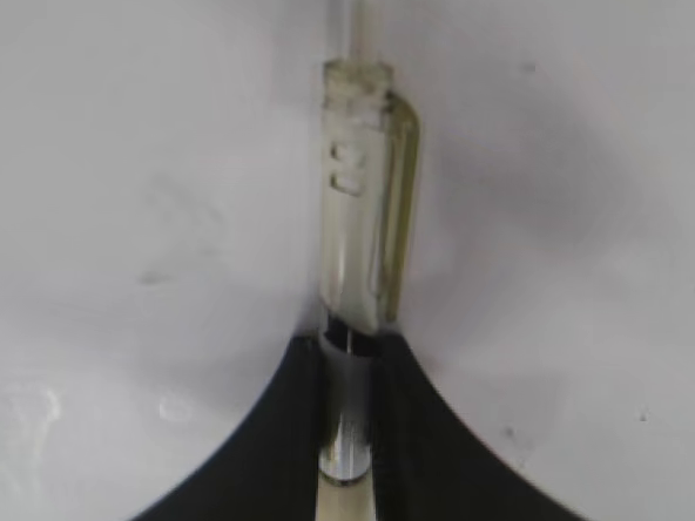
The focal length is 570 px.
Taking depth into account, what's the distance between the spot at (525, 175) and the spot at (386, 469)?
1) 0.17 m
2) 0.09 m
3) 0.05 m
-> 3
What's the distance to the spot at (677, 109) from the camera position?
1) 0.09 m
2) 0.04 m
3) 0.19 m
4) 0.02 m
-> 1
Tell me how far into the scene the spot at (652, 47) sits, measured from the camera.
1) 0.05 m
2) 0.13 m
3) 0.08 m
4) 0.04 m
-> 3
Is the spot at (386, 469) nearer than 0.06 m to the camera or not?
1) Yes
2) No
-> 2
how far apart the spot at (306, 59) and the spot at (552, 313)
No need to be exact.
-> 0.06 m
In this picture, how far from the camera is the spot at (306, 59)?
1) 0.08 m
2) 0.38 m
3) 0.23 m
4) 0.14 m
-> 1
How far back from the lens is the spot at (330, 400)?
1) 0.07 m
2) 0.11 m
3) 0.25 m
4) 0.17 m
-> 2
